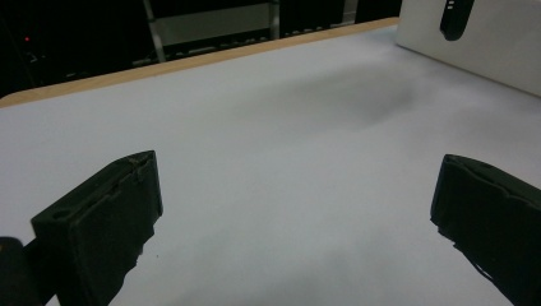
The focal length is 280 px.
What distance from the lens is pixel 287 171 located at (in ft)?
0.758

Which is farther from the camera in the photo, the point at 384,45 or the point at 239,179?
the point at 384,45

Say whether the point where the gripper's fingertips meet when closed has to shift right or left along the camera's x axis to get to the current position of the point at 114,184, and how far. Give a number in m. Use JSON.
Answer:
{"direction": "left", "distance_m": 0.049}

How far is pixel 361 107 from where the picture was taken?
0.308m

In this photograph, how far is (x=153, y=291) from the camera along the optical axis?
15.6 centimetres

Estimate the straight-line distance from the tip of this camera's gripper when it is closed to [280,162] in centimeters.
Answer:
12.6

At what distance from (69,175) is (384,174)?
0.262m

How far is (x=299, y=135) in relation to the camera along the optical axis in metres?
0.270

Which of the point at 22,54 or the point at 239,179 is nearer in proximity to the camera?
the point at 239,179

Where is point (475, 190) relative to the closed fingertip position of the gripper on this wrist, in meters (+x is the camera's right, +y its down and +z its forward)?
(0.047, 0.003, -0.038)

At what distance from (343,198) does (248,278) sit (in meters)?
0.091

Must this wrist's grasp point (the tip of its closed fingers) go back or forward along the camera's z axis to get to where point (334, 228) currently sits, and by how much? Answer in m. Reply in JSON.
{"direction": "forward", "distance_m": 0.074}

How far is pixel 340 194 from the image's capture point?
0.211m

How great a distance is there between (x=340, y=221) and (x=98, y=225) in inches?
6.29

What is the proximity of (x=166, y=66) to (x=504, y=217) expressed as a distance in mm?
476

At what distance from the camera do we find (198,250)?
17.6cm

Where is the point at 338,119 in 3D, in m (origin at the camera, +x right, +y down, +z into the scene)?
(0.071, -0.036, 0.291)

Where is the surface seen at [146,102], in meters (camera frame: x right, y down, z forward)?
(-0.146, -0.059, 0.323)

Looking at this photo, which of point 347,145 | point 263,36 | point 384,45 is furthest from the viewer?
point 263,36

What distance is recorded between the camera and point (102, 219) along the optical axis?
6.3cm

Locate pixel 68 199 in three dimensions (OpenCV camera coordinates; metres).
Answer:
(-0.046, 0.010, 0.062)

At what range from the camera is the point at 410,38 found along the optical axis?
430 mm

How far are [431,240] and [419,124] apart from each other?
142 mm

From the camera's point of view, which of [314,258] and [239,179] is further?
[239,179]

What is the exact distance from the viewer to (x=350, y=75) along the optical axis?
37.2 centimetres

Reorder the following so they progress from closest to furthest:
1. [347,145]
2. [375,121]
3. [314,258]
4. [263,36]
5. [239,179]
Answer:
[314,258] < [239,179] < [347,145] < [375,121] < [263,36]

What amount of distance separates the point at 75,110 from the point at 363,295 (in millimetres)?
339
